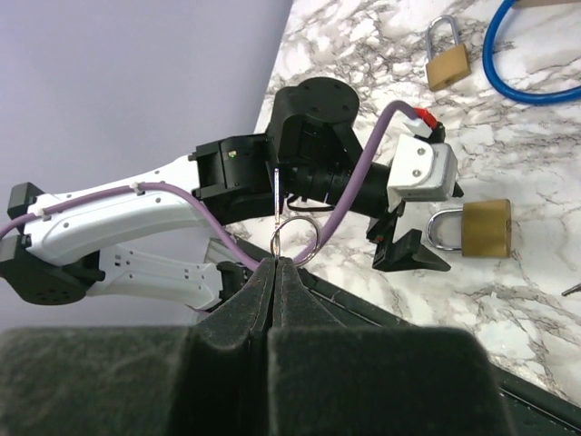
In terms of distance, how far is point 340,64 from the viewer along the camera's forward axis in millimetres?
681

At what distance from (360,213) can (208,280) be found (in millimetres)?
299

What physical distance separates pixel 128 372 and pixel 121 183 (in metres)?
0.39

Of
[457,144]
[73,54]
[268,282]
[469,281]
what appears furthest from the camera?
[73,54]

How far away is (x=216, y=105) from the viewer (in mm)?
847

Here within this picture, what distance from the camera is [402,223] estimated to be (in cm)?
51.3

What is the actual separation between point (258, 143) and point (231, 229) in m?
0.53

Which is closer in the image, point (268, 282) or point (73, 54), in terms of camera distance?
point (268, 282)

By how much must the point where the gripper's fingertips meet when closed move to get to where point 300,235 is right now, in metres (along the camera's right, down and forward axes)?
(0.019, 0.010, 0.521)

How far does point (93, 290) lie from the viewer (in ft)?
1.40

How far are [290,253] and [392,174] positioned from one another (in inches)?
16.24

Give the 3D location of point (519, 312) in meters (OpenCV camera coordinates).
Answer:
(0.247, 0.101, 0.383)

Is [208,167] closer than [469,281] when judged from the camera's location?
Yes

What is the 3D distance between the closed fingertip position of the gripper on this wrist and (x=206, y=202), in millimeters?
212

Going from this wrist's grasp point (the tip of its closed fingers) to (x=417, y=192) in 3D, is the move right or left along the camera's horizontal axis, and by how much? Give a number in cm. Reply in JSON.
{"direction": "right", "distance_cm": 10.6}

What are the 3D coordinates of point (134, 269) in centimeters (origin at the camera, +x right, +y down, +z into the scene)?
(-20.9, 6.5, 46.8)

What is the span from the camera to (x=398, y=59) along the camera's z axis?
0.58 m

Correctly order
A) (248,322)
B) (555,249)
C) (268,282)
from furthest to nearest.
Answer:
(555,249)
(268,282)
(248,322)

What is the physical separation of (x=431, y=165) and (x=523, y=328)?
0.23 metres

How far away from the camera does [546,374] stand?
1.164 feet

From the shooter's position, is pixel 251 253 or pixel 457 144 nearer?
pixel 457 144

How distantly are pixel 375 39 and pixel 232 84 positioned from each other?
37.5 cm

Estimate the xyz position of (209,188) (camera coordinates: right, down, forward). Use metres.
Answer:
(-0.080, -0.030, 0.342)

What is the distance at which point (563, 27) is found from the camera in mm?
407

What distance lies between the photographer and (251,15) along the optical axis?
855mm

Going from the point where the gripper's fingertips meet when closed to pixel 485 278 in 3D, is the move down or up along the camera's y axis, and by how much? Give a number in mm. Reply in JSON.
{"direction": "down", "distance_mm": 49}

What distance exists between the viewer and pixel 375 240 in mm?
400
